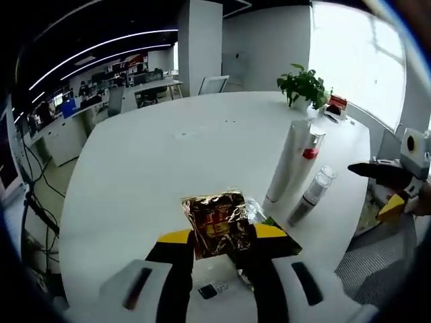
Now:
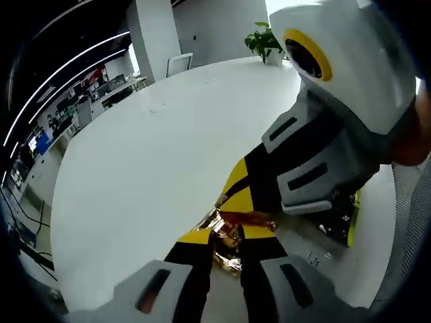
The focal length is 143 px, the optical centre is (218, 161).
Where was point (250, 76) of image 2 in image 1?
[266, 123]
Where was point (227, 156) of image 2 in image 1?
hidden
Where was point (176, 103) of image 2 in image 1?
[193, 136]
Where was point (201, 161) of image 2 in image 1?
hidden
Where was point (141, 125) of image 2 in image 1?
[160, 148]
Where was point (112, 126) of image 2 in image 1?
[138, 134]
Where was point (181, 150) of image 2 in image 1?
[181, 187]
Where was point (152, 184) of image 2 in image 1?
[155, 204]
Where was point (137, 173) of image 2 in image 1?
[147, 191]
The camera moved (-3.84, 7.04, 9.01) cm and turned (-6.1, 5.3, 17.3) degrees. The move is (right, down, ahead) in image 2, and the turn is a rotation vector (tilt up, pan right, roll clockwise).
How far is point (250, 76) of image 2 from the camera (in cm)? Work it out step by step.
In image 1: (266, 123)
Lens distortion: too large to triangulate
Depth by eye ≈ 50.3 cm
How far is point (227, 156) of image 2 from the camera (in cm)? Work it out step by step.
In image 1: hidden, so can't triangulate
Depth by eye ≈ 19.4 cm
